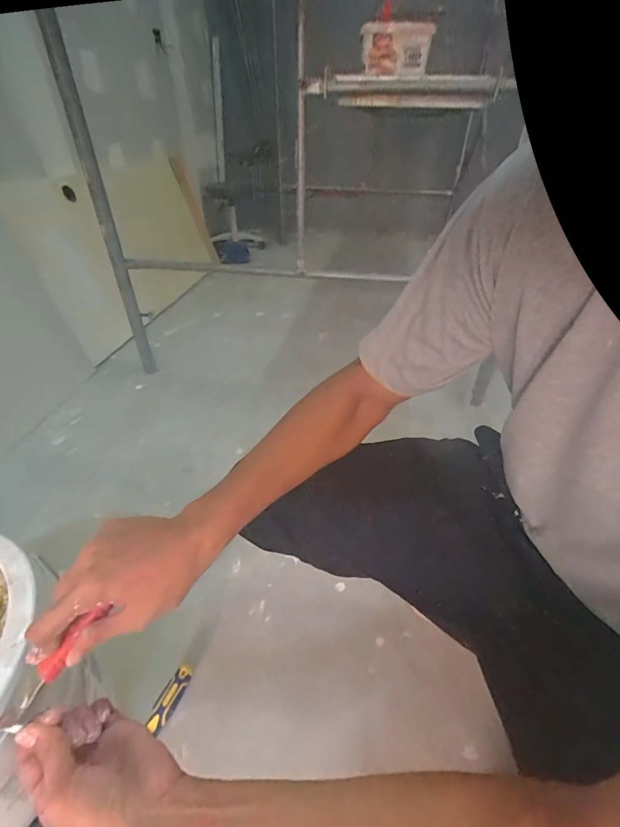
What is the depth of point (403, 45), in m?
0.828
